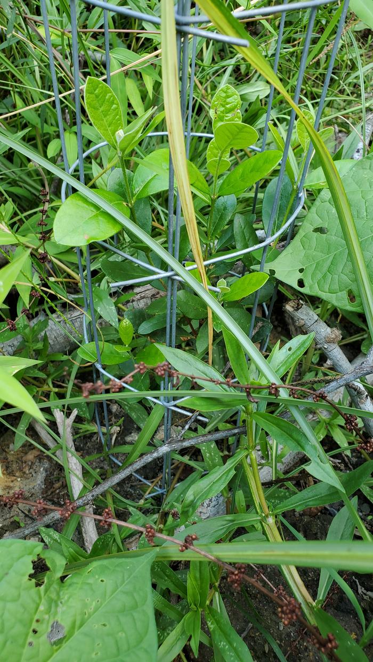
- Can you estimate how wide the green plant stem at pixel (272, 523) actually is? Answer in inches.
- Looks like 0.4 in.
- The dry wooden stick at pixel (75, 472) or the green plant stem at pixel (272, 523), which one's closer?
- The closer one is the green plant stem.
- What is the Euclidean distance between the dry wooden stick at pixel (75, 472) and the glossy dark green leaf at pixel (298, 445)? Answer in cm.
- I'd say 30.5 cm.
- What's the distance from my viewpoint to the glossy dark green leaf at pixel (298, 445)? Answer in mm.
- Estimated at 530 mm.
